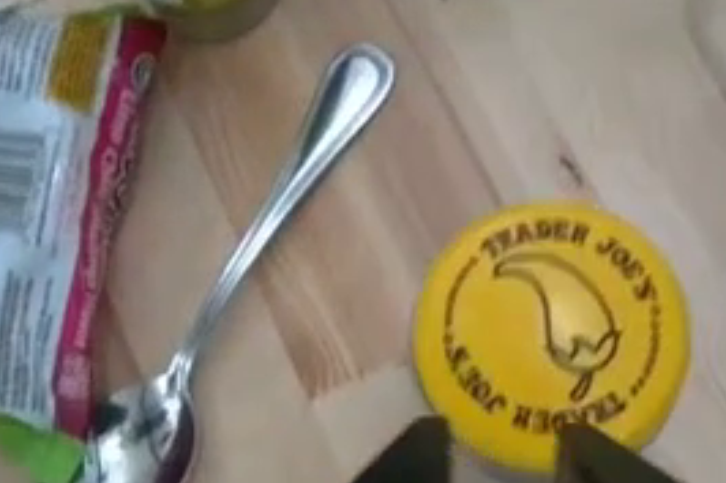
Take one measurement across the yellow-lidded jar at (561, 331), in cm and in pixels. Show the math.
True size ≈ 4.9 cm
Edge pixels: (419, 372), (684, 296)
Size in pixels = √((684 − 419)² + (372 − 296)²) = 276 px
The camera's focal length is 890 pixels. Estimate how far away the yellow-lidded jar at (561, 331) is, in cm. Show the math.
Depth = focal length × true size / size in pixels = 890 × 4.9 / 276 = 15.8 cm
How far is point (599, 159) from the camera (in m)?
0.272
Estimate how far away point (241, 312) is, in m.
0.272
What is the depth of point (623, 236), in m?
0.162
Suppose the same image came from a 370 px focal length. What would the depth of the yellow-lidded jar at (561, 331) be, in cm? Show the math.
Depth = focal length × true size / size in pixels = 370 × 4.9 / 276 = 6.6 cm
